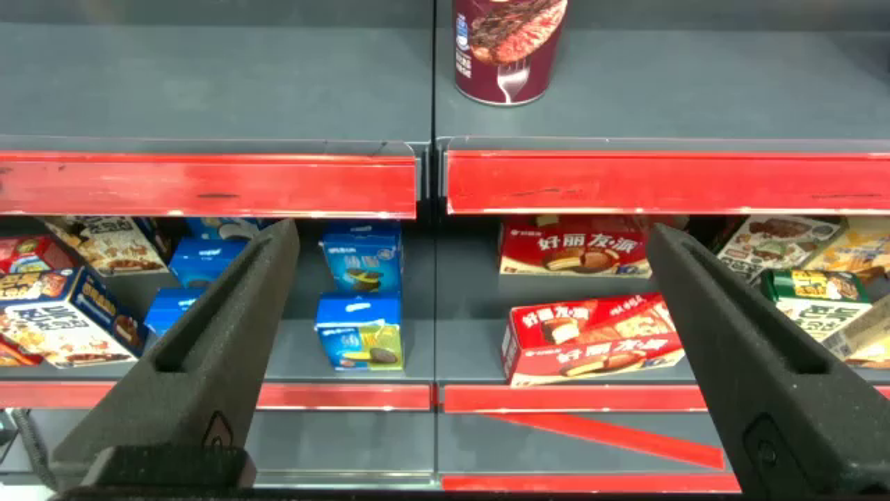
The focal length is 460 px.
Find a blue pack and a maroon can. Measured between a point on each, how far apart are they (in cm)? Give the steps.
Blue pack: pixel (356, 319), depth ≈ 46.7 cm
Maroon can: pixel (508, 29), depth ≈ 25.0 cm
Difference in the image plane ≈ 22.9 cm
Depth difference = 46.7 - 25.0 = 21.7 cm
Distance = √(difference in the image plane² + depth difference²) = √(22.9² + 21.7²) = 31.5 cm
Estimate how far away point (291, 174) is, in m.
0.27
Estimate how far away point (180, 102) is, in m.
0.32
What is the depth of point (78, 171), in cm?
26.8
